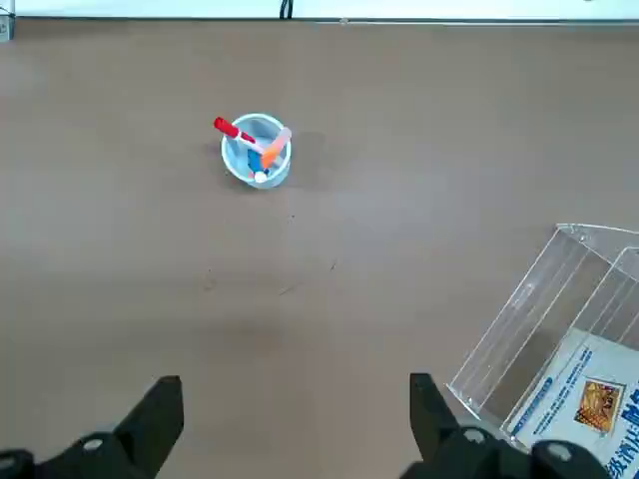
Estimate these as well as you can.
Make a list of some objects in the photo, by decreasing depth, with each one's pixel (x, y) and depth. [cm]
1. clear acrylic box: [585, 278], 60.8 cm
2. blue marker: [255, 159], 54.1 cm
3. light blue cup: [264, 128], 53.4 cm
4. orange pink marker: [270, 155], 52.3 cm
5. red marker: [220, 124], 47.3 cm

